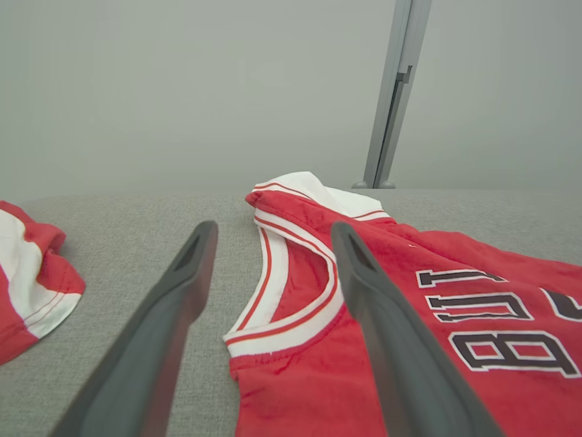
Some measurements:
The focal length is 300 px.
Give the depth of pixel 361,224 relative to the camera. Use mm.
276

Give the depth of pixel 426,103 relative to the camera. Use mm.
642

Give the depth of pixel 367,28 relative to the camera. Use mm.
555

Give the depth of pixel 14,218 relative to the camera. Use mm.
267

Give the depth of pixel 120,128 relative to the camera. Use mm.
617

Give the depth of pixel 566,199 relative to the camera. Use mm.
424

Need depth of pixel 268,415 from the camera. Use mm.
155

